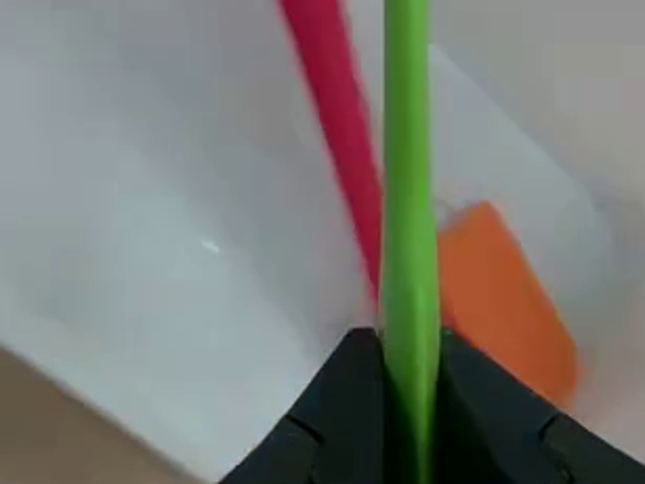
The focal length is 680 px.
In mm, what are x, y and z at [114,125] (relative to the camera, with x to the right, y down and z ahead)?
(-52, -29, 173)

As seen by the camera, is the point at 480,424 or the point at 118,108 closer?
the point at 480,424

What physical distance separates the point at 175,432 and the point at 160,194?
6.1 centimetres

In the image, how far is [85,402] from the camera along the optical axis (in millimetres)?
171

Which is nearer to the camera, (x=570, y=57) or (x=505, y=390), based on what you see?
(x=505, y=390)

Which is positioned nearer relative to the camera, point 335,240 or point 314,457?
point 314,457

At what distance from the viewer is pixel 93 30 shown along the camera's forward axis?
0.566ft

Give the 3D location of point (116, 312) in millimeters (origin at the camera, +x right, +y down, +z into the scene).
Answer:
(-51, 18, 173)

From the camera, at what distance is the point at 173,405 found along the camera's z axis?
176 mm

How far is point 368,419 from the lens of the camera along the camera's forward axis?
0.074 meters

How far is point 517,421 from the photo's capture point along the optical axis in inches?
2.87

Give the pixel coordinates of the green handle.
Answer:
[406, 306]

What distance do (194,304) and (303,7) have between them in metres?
0.079

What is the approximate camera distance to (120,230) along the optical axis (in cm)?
17.3

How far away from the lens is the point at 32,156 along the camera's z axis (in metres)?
0.169

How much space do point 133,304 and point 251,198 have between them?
4.0 cm

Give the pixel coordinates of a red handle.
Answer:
(301,45)

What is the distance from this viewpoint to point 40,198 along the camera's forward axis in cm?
16.9

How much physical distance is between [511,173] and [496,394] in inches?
4.85
